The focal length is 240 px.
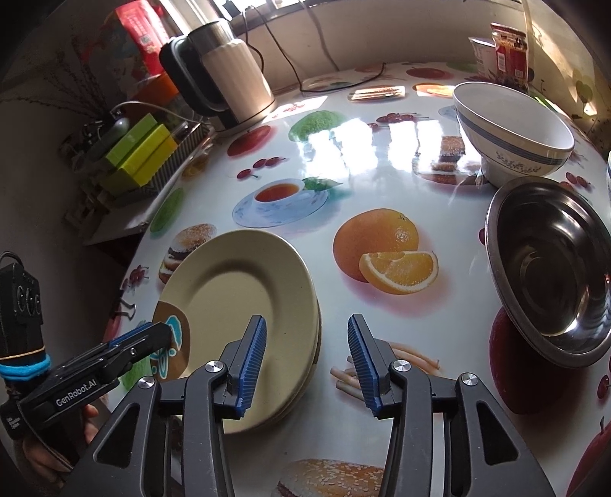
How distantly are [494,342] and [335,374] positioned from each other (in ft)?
0.336

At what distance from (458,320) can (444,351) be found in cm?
2.1

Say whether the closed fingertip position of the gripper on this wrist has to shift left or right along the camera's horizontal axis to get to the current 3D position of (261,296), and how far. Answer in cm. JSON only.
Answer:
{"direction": "left", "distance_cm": 2.9}

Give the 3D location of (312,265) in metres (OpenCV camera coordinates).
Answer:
(0.006, 0.004, 0.177)

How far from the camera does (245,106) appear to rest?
35.6 cm

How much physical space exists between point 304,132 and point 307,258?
0.209 m

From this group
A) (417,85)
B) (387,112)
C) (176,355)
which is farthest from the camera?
(417,85)

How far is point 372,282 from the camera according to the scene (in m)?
0.154

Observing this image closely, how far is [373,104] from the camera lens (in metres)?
0.279

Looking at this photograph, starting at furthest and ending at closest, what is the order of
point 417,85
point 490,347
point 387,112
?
point 417,85 > point 387,112 > point 490,347

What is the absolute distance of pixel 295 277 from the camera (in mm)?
135

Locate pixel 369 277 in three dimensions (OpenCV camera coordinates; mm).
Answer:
(44, 12, 156)

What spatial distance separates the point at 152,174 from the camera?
420 mm

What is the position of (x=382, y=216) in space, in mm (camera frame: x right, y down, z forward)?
(61, -34, 177)

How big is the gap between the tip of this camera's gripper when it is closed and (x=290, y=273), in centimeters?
3.2

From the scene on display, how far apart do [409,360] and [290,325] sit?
0.074 metres

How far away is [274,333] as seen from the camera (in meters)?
0.128

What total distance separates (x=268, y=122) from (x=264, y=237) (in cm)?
31.2

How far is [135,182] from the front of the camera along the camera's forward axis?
39.3 cm

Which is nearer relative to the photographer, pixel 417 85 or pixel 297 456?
pixel 297 456

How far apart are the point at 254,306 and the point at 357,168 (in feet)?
0.534

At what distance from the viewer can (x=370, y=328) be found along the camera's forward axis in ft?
0.454

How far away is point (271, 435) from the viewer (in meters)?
0.121

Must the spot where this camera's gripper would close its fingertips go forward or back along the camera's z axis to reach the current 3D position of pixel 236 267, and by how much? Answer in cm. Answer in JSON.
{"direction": "forward", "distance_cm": 3.7}

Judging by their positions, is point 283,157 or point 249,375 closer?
point 249,375

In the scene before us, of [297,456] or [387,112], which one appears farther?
[387,112]

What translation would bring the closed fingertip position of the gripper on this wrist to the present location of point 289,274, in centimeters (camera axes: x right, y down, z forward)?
(-1.1, -2.8, 0.9)
